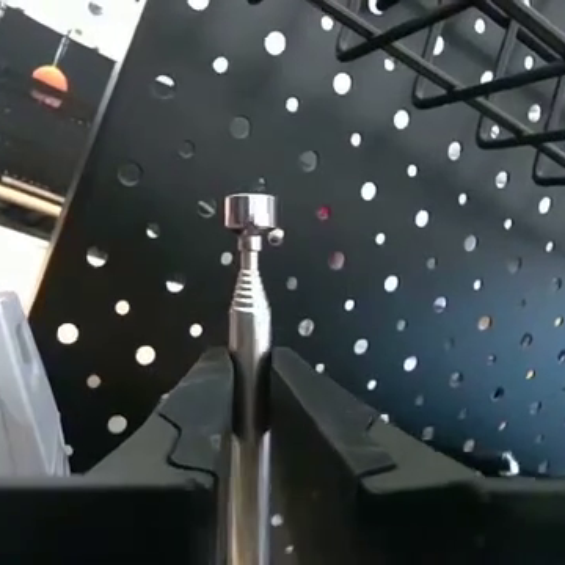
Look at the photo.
Seen from the wrist camera, the peg board at (413, 283) is offset from the fingertips by 6.3 cm right.
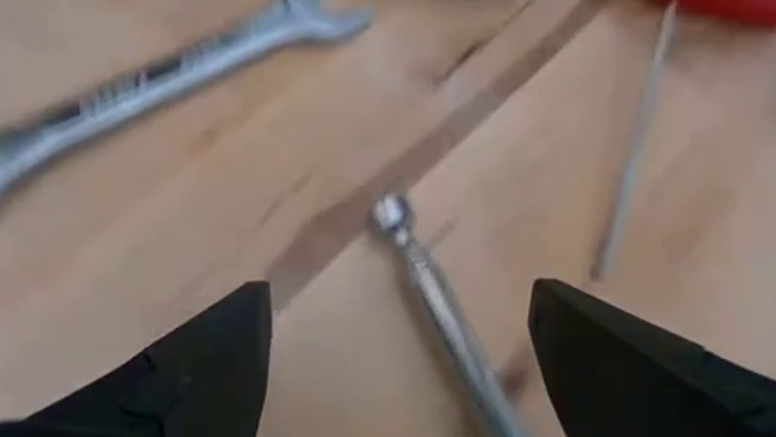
Seen from the wrist camera, the slim silver ratchet at (459, 335) is offset from the fingertips by 1.4 cm right.
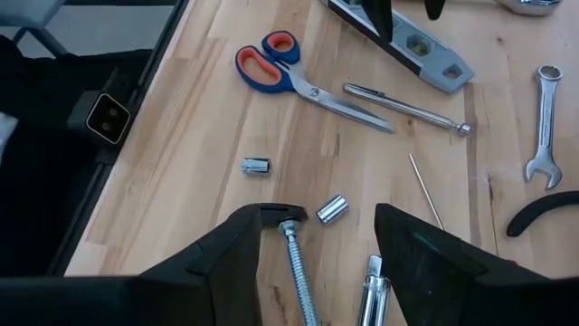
Seen from the wrist camera, the thin metal rod is offset from the fingertips by 10.2 cm right.
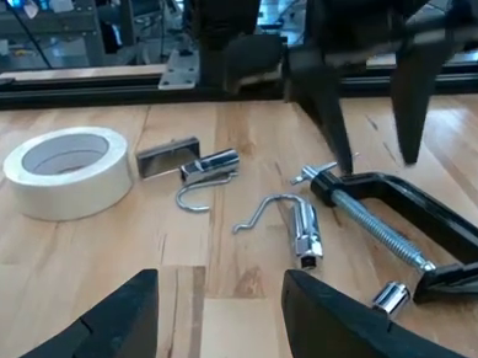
Seen from the wrist camera, the small silver block is offset from the fingertips by 3.5 cm left.
